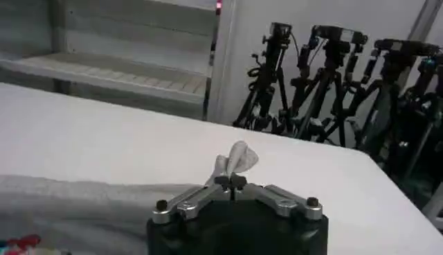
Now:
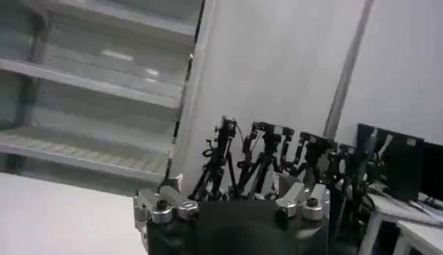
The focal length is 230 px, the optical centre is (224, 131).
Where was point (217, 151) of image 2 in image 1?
[266, 67]
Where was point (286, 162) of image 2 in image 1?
[351, 81]
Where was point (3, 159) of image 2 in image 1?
[50, 85]
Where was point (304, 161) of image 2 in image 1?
[379, 77]
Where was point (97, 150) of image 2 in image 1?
[133, 73]
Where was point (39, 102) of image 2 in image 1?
[69, 24]
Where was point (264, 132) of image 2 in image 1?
[326, 40]
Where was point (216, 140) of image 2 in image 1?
[264, 54]
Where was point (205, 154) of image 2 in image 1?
[250, 73]
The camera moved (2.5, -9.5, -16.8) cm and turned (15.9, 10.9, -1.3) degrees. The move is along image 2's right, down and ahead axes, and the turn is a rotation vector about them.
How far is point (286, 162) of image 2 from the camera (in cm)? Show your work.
In image 1: (351, 81)
Lens distortion: small
With the camera's turn undone = (351, 81) rotated by (-15.9, -10.9, 1.3) degrees = (297, 149)
Parallax in y = 149 - 162 = -13 px
Pixels from centre = 149 - 131 = 18 px
Depth = (focal length * move down - pixels from centre * move ahead) / parallax = (230 * (-9.5) - 18 * (-16.8)) / (-13) = (-2185 - (-302.4)) / (-13) = -1882.6 / (-13) = 144.8 cm
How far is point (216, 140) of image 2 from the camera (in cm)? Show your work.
In image 1: (264, 54)
Lens distortion: small
With the camera's turn undone = (264, 54) rotated by (-15.9, -10.9, 1.3) degrees = (220, 122)
Parallax in y = 122 - 140 = -18 px
Pixels from centre = 122 - 131 = -9 px
Depth = (focal length * move down - pixels from centre * move ahead) / parallax = (230 * (-9.5) - (-9) * (-16.8)) / (-18) = (-2185 - 151.2) / (-18) = -2336.2 / (-18) = 129.8 cm
